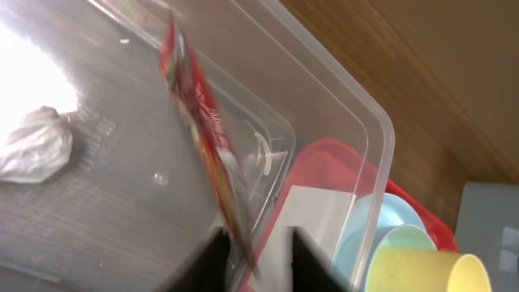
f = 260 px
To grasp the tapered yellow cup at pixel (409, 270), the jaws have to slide right.
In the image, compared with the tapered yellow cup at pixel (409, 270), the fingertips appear higher.
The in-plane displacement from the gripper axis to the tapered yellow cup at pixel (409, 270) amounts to 13 cm to the right and 12 cm down.
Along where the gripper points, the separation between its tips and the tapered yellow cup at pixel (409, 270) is 8 cm.
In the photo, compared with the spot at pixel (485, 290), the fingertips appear higher.
